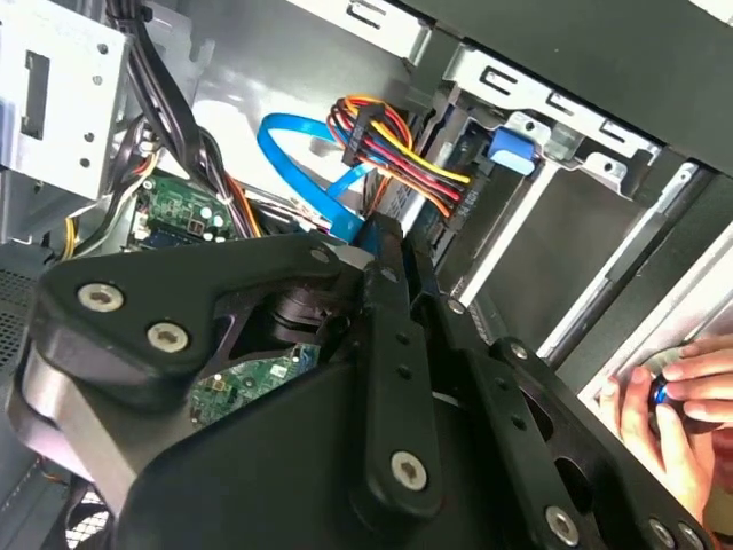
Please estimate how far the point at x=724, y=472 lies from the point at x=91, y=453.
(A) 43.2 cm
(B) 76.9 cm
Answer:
B
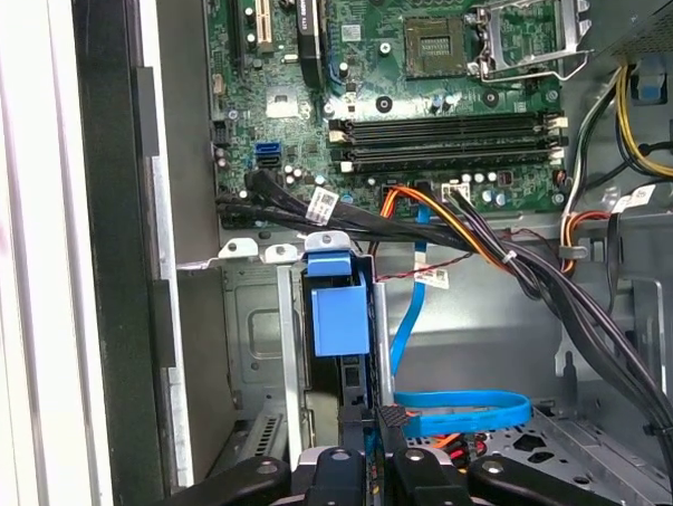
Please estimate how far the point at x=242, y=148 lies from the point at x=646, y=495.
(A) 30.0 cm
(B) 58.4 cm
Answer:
A
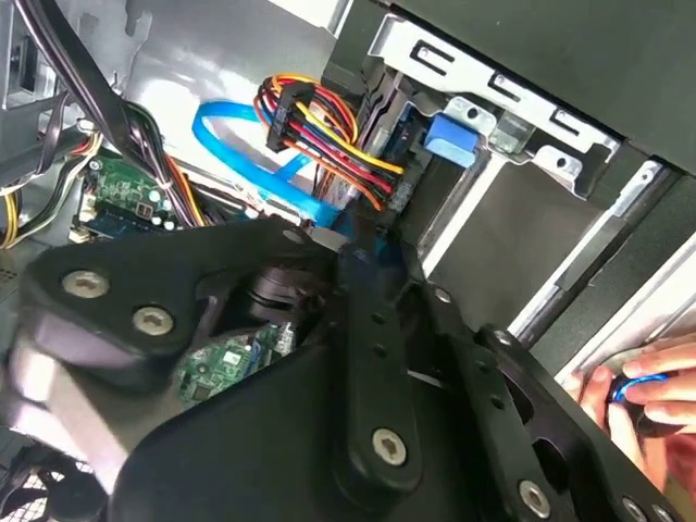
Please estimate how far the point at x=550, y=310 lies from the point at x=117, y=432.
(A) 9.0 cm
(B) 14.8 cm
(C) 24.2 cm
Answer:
B
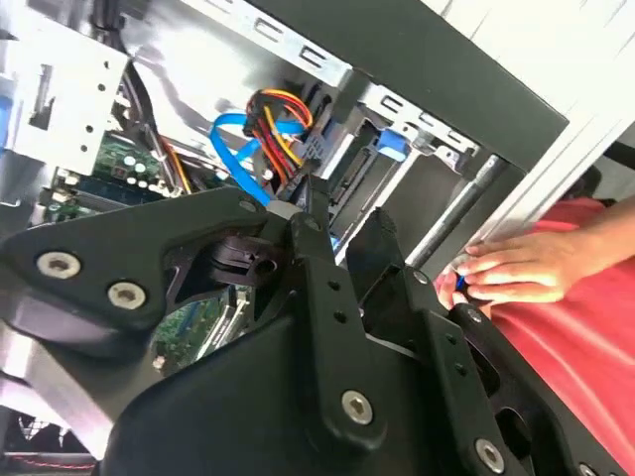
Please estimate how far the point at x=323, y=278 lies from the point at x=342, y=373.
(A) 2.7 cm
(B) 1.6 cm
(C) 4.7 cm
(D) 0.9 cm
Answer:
A
